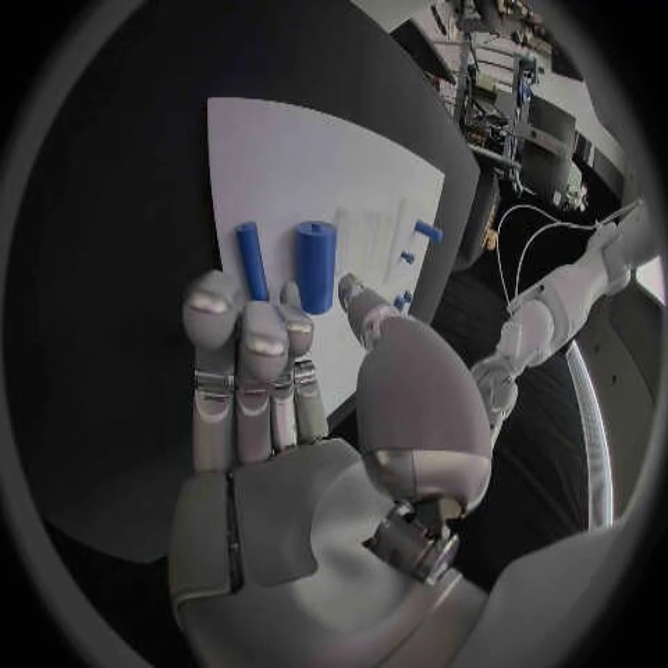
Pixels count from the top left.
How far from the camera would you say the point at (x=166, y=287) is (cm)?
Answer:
Approximately 10.0 cm
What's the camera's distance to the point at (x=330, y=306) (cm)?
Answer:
Approximately 16.9 cm
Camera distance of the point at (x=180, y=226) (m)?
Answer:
Approximately 0.091 m
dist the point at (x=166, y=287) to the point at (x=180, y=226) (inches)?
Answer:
Approximately 1.4 in
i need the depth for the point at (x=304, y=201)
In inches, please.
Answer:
Approximately 5.5 in
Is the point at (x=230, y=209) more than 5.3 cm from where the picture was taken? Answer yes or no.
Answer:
Yes
